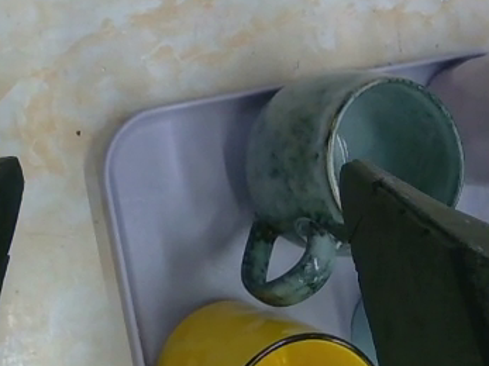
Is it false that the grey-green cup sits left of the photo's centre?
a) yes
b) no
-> a) yes
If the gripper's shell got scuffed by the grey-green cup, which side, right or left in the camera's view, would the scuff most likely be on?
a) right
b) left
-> a) right
